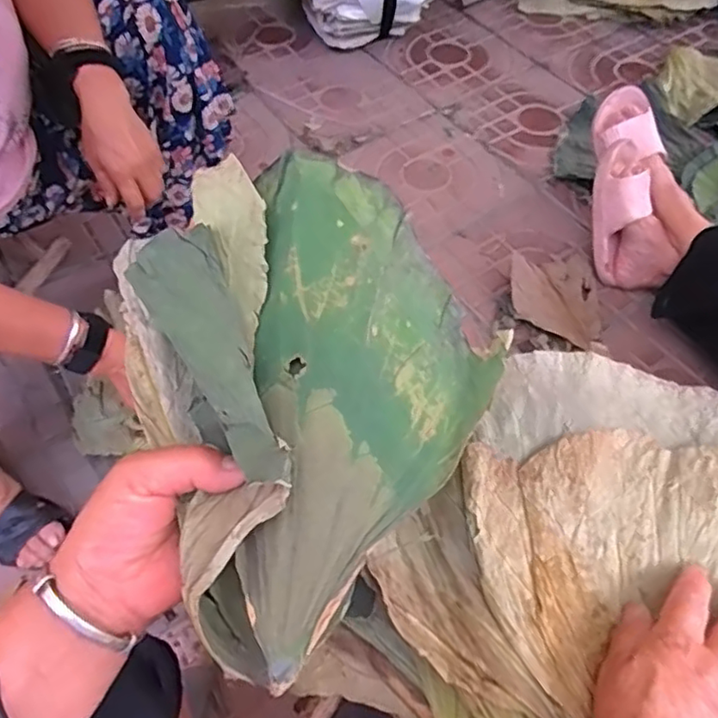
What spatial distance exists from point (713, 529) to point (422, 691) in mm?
222

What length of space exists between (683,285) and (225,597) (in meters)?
0.842

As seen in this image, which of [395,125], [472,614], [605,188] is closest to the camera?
[472,614]

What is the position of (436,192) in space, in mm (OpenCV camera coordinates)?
(152, -329, 1209)

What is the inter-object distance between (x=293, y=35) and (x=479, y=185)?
27.01 inches

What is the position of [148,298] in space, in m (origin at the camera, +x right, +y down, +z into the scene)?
(-0.101, -0.029, 0.292)

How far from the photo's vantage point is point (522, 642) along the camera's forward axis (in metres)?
0.367

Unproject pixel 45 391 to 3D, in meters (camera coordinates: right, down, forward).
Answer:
(-0.504, 0.052, 0.982)

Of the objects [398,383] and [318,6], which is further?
[318,6]

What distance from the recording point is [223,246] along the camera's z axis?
351 mm

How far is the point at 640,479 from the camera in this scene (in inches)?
17.18

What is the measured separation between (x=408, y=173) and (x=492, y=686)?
105.0cm

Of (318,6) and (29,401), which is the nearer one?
(29,401)

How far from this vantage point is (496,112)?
4.536ft

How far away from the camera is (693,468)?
0.433 metres

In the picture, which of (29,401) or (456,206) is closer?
(29,401)

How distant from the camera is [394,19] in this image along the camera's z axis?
146.0cm

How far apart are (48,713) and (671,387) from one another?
457 millimetres

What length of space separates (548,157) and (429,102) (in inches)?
11.79

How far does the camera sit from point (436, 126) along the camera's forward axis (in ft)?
4.306

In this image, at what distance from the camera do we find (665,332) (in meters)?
1.030

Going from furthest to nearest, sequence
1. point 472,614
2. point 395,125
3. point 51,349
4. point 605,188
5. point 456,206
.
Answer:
point 395,125 → point 456,206 → point 605,188 → point 51,349 → point 472,614

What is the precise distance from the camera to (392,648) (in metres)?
0.410
